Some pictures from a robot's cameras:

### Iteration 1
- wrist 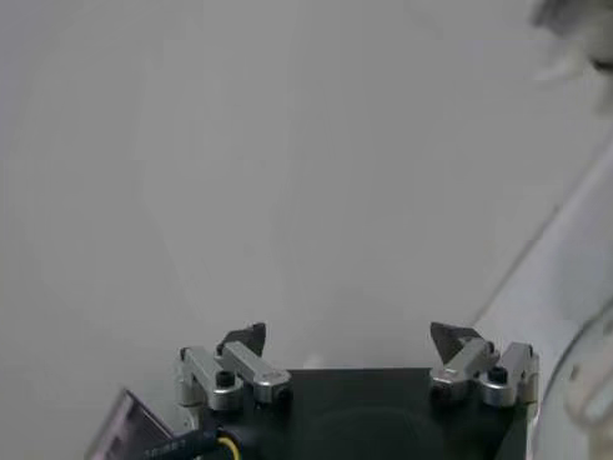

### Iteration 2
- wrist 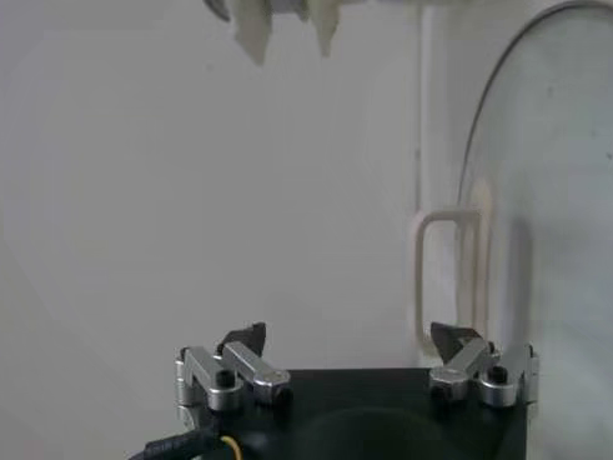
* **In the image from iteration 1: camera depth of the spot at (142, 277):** 0.764 m
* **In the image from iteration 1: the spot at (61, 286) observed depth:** 0.791 m

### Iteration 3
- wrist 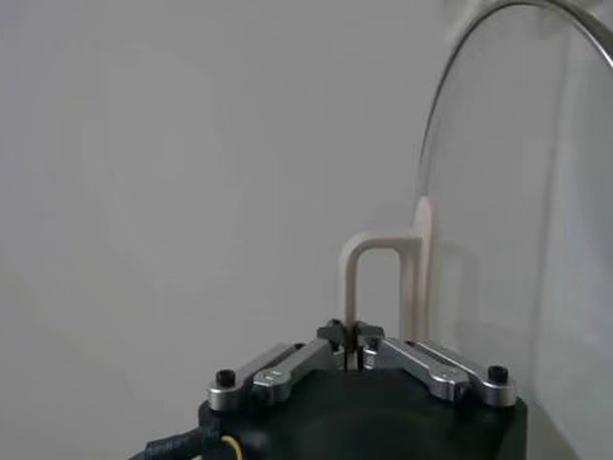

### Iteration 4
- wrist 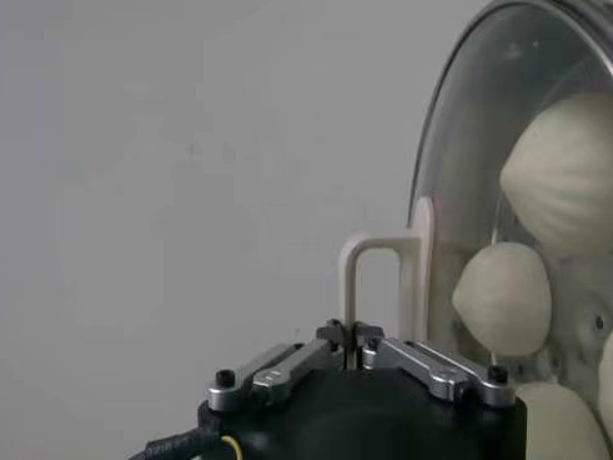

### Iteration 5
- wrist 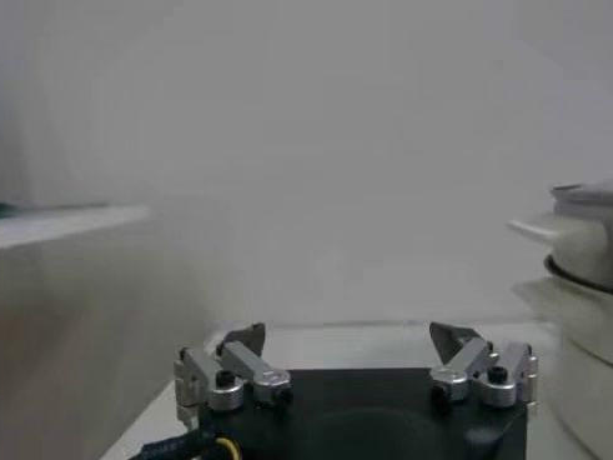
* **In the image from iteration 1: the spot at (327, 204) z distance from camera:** 0.678 m
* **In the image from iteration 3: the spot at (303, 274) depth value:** 0.578 m
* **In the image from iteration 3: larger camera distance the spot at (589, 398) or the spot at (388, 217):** the spot at (388, 217)
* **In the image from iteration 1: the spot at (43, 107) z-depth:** 0.718 m
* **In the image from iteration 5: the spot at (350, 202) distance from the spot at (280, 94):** 0.197 m
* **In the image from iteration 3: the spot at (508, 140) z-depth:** 0.517 m
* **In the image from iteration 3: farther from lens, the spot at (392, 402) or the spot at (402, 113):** the spot at (402, 113)
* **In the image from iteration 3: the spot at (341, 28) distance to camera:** 0.529 m
